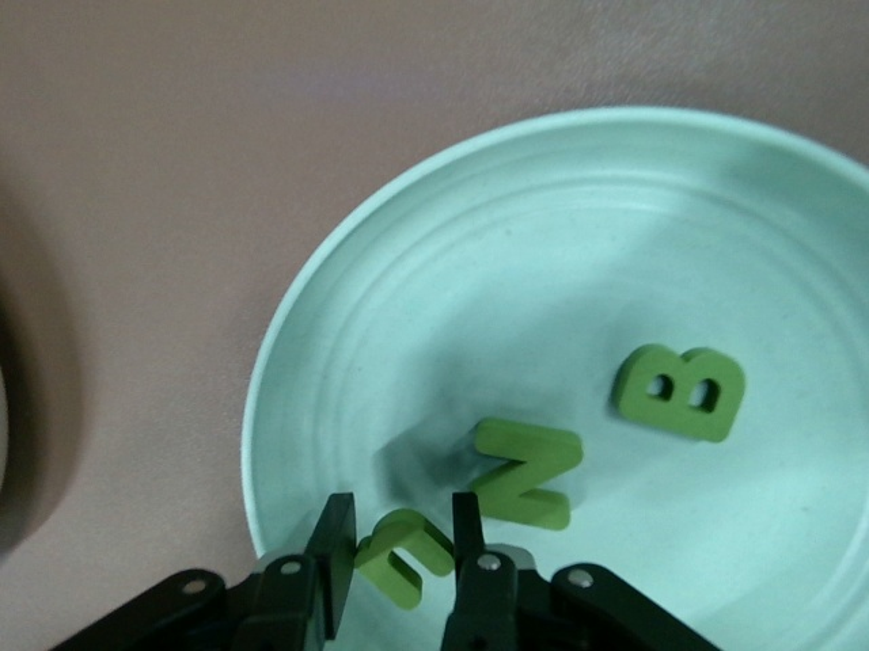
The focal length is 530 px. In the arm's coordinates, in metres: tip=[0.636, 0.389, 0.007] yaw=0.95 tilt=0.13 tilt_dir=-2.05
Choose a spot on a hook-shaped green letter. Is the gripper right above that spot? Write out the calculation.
Hook-shaped green letter: pixel (395, 582)
Spot straight below the gripper: (403, 518)
Error right in the image ~ -0.001 m
Error up in the image ~ -0.014 m
Image right, in the arm's axes = (cos(yaw), sin(yaw)) = (cos(0.95), sin(0.95)) = (0.582, 0.813)
Image up, in the arm's axes = (-sin(yaw), cos(yaw)) = (-0.813, 0.582)
Move = error right * image right + error up * image up = -0.001 * (0.582, 0.813) + (-0.014) * (-0.813, 0.582) = (0.011, -0.009) m
Goal = tip + move = (0.636, 0.389) + (0.011, -0.009) = (0.647, 0.380) m
Length of the move = sqrt(0.011**2 + (-0.009)**2) = 0.014 m
Lined up (within 0.02 m)? 0.014 < 0.02, so yes
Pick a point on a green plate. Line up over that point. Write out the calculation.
Green plate: pixel (272, 393)
Spot straight below the gripper: (403, 518)
Error right in the image ~ -0.040 m
Error up in the image ~ 0.040 m
Image right, in the arm's axes = (cos(yaw), sin(yaw)) = (cos(0.95), sin(0.95)) = (0.582, 0.813)
Image up, in the arm's axes = (-sin(yaw), cos(yaw)) = (-0.813, 0.582)
Move = error right * image right + error up * image up = -0.040 * (0.582, 0.813) + 0.040 * (-0.813, 0.582) = (-0.056, -0.009) m
Goal = tip + move = (0.636, 0.389) + (-0.056, -0.009) = (0.580, 0.380) m
Length of the move = sqrt((-0.056)**2 + (-0.009)**2) = 0.057 m
Lined up to begin with (within 0.02 m)? 0.057 >= 0.02, so no
